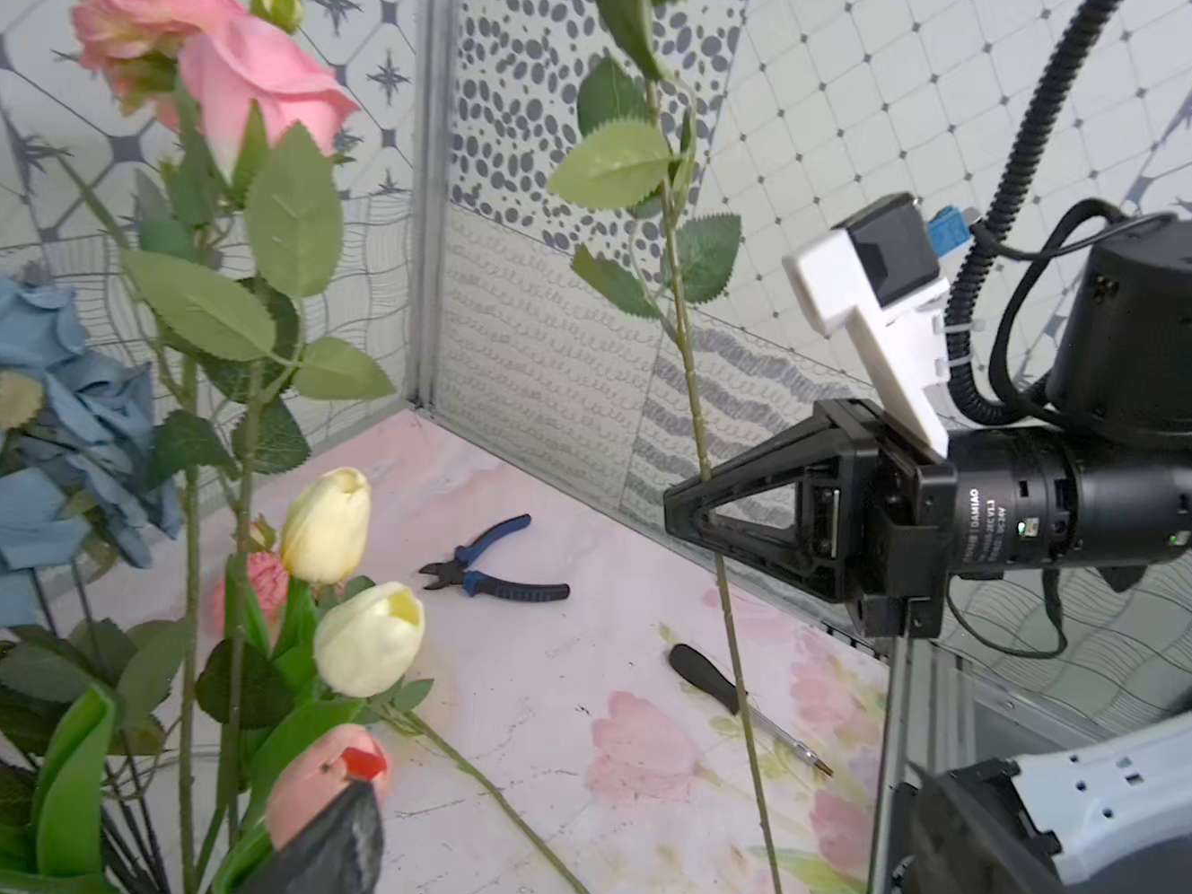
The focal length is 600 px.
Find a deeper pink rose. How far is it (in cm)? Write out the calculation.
Position in the image: (243, 66)
Opposite edges: (200, 121), (327, 68)
Size in the image = √((327 - 200)² + (121 - 68)²) = 138 px
Real size ≈ 4.8 cm
Depth = focal length × real size / size in the image = 600 × 4.8 / 138 = 20.9 cm
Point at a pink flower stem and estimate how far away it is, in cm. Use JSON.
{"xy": [411, 721], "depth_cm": 49.4}
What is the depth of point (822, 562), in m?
0.245
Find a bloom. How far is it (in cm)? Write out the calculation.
Position in the image: (369, 635)
Opposite edges: (319, 673), (423, 611)
Size in the image = √((423 - 319)² + (673 - 611)²) = 121 px
Real size ≈ 4.4 cm
Depth = focal length × real size / size in the image = 600 × 4.4 / 121 = 21.8 cm
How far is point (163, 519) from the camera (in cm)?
25.7
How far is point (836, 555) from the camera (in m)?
0.241
